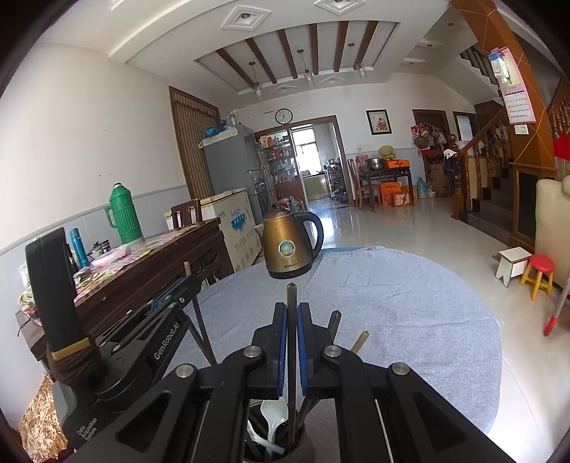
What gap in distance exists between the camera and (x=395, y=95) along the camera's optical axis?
3.399 m

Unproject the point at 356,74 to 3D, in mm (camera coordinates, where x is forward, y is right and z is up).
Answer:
(3017, 1294, 3373)

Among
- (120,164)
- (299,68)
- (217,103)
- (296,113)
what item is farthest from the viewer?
(296,113)

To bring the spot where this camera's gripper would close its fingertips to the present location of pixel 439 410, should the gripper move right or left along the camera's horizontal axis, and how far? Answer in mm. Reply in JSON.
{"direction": "right", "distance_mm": 47}

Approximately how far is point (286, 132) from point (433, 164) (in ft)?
10.631

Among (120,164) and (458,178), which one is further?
(458,178)

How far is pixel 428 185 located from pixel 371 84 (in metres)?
2.500

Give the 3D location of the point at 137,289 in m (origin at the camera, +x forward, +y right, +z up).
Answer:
(0.524, -0.440, -0.111)

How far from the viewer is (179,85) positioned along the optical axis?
214.2cm

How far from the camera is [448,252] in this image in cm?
171.3

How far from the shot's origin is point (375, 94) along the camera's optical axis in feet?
11.443

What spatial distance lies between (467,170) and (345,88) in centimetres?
303.8

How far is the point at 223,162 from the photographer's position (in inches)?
111.51

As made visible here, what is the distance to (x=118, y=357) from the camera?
78 mm

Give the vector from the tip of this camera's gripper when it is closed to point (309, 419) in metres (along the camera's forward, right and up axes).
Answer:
(0.122, 0.029, -0.210)

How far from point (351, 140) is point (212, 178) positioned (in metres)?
2.930

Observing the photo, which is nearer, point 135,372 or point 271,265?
point 135,372

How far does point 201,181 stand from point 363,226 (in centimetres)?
236.0

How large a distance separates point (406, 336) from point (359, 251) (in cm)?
45.1

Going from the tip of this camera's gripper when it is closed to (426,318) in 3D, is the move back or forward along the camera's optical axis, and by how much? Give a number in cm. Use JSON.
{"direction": "forward", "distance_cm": 24.6}

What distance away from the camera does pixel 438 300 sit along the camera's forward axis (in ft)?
1.345

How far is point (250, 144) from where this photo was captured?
120.70 inches

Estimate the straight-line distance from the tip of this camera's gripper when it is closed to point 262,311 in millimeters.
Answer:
450

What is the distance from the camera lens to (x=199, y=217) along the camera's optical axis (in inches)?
55.72

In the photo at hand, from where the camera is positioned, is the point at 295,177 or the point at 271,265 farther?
the point at 295,177

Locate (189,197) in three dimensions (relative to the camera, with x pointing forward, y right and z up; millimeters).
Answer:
(2460, -1222, 670)

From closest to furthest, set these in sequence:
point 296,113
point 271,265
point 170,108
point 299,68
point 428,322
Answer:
point 428,322 → point 271,265 → point 170,108 → point 299,68 → point 296,113
